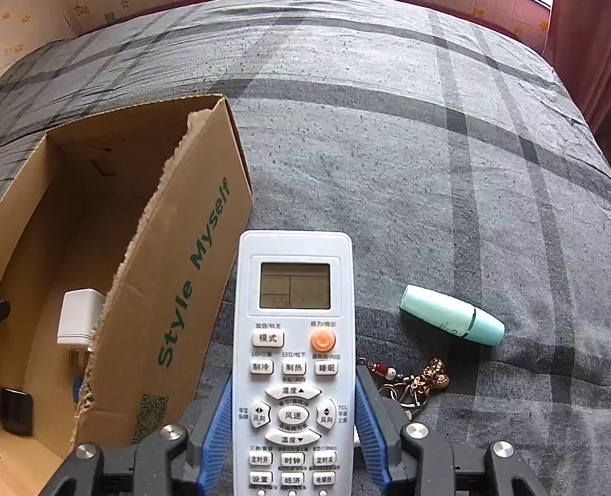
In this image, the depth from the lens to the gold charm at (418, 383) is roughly 190 millimetres.
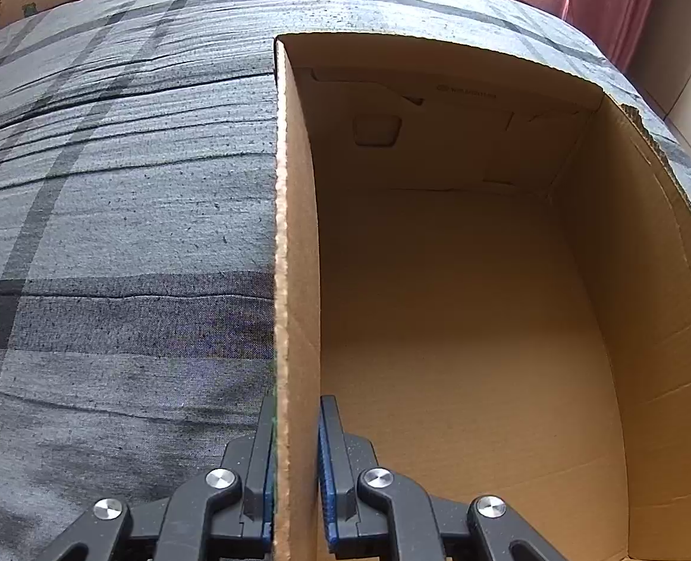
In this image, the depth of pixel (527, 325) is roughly 210 millimetres.
